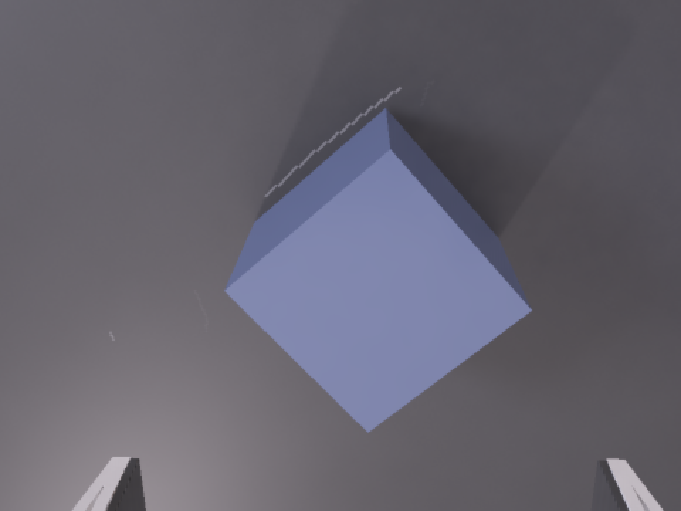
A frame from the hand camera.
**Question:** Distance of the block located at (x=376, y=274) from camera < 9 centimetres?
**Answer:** No.

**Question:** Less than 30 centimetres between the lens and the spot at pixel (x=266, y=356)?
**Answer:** Yes.

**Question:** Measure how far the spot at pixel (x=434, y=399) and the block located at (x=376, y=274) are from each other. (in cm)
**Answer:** About 7.6 centimetres.

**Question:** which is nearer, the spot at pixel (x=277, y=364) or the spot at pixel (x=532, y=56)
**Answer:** The spot at pixel (x=532, y=56).

